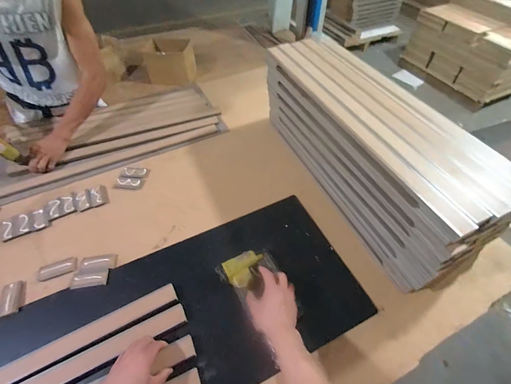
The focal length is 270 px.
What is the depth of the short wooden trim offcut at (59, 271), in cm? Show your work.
Edges: (36, 276), (77, 262)
Real size ≈ 10.6 cm
Size in pixels = √((77 − 36)² + (276 − 262)²) = 43 px
Depth = focal length × real size ÷ size in pixels = 270 × 10.6 ÷ 43 = 66.6 cm
